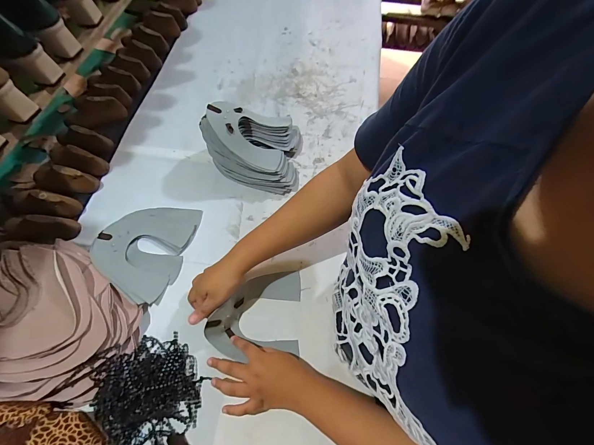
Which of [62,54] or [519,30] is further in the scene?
[62,54]

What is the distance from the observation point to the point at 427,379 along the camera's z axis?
18.1 centimetres

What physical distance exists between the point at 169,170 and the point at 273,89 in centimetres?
32.2

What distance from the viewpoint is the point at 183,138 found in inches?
25.41

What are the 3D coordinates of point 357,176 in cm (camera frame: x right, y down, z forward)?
(7.9, -6.0, 36.7)

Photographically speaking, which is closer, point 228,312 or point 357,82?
point 228,312

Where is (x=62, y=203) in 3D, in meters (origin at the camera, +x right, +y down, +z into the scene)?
(-0.444, -0.036, 0.532)

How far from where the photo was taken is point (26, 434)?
0.357 meters

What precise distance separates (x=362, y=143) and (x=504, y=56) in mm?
154

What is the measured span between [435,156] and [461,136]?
0.020 m

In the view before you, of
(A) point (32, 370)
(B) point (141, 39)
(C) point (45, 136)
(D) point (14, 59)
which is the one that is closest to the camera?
(A) point (32, 370)

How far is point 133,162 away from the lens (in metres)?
0.621

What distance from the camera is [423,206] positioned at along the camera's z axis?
0.643 ft

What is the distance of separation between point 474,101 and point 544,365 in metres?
0.153

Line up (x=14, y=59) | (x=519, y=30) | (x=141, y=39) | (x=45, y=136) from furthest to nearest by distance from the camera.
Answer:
(x=45, y=136) > (x=141, y=39) > (x=14, y=59) > (x=519, y=30)

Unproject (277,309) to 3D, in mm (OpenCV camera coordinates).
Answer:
(-33, 148, 477)

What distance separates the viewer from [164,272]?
50.7 cm

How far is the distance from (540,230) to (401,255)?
0.086m

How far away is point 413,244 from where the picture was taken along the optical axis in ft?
0.676

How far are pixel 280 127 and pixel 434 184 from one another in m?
0.446

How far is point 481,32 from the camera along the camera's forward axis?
0.597 ft

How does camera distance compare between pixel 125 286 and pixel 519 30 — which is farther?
pixel 125 286

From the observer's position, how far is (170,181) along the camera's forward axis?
60.2cm
